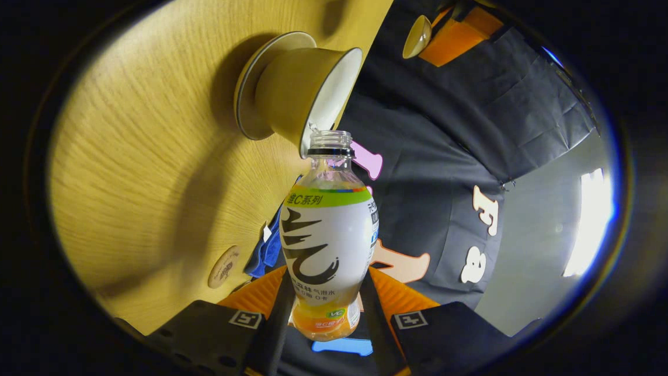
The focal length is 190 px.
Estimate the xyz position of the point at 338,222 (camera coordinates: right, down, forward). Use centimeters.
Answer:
(0.2, 1.9, 8.8)

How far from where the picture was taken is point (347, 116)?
2.749 ft

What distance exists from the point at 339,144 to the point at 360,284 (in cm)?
10.0

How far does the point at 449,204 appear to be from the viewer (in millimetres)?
814

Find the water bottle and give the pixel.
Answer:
[328,244]

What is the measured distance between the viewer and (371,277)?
11.2 centimetres

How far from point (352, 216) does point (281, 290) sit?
0.224ft

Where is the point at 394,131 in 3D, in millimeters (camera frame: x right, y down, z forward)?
(303, -317, 856)

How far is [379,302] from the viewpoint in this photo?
0.083 metres

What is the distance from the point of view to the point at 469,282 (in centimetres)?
66.2

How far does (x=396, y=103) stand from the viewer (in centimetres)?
81.5

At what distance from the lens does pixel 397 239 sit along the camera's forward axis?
2.245 feet

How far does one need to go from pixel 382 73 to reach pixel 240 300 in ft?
3.119

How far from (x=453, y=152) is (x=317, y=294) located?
3.583 feet

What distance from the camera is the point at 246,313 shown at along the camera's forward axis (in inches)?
2.48

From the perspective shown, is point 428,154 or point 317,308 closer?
point 317,308

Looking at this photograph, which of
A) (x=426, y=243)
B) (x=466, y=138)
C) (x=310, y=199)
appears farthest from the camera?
(x=466, y=138)

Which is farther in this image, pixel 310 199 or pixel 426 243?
pixel 426 243
